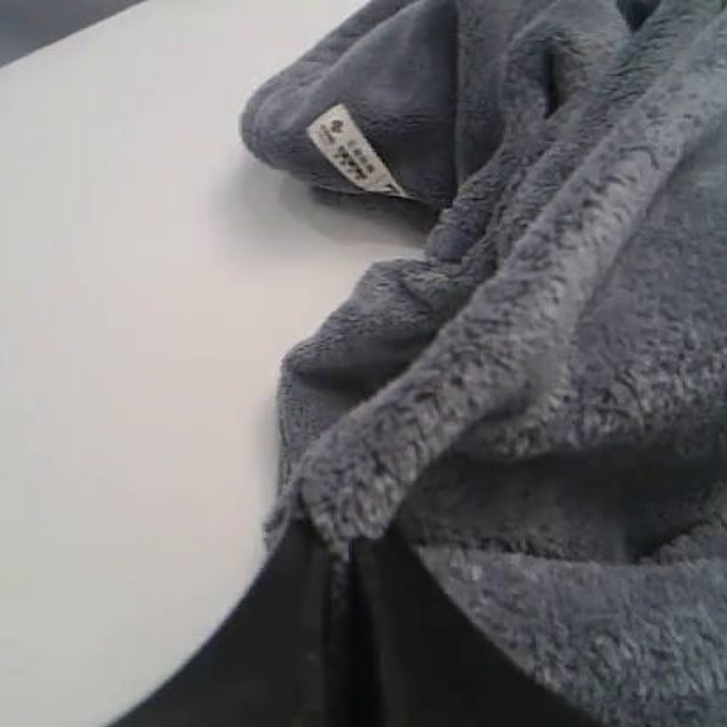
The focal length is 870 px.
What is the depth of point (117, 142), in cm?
50.6
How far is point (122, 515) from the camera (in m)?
0.412
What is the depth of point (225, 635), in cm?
8.4
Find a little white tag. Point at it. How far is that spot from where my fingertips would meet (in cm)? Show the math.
Where the fingertips would meet: at (342, 617), depth ≈ 12.0 cm
Little white tag: at (331, 131), depth ≈ 36.8 cm
Ahead = object depth − fingertip depth = 36.8 − 12.0 = 24.8 cm
Right of the fingertips ≈ -0.1 cm
Down from the fingertips ≈ -13.9 cm
Distance = √(ahead² + right² + down²) = √(24.8² + (-0.1)² + (-13.9)²) = 28.4 cm
